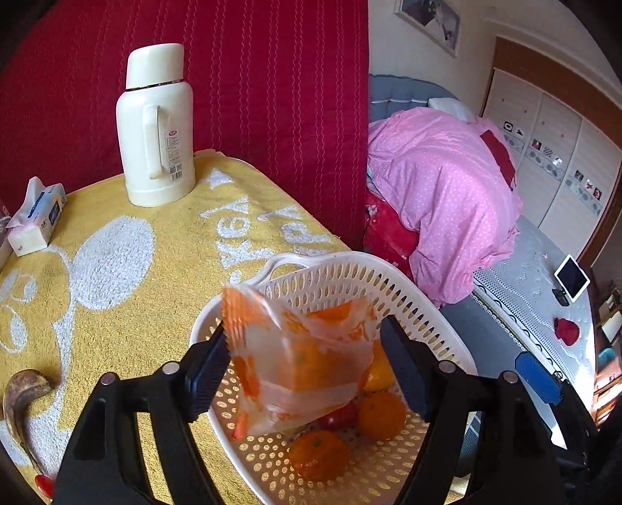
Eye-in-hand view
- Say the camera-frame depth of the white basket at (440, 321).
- 15.7 cm
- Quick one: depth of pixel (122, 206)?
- 28.7 cm
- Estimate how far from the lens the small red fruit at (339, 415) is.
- 14.0 cm
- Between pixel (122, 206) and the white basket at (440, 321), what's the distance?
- 43.3 cm
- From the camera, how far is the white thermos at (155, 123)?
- 20.5 cm
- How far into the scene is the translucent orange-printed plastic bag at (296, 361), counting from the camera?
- 7.8 cm
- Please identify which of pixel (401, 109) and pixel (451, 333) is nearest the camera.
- pixel (451, 333)
